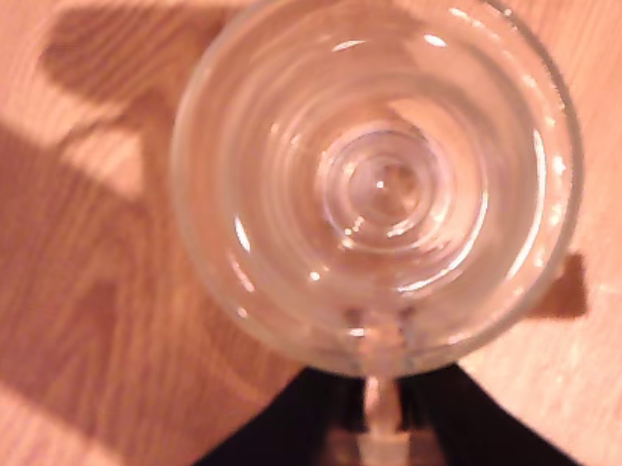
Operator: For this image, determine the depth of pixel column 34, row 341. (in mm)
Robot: I'd say 233 mm.
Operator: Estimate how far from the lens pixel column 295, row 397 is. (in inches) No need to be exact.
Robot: Around 4 in.
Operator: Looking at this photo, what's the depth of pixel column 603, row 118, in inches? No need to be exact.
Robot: Estimated at 8 in.
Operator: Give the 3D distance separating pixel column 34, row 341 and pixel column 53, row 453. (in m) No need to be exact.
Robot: roughly 0.04 m
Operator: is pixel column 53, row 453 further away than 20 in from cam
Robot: no
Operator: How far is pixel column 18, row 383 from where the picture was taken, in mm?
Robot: About 234 mm.
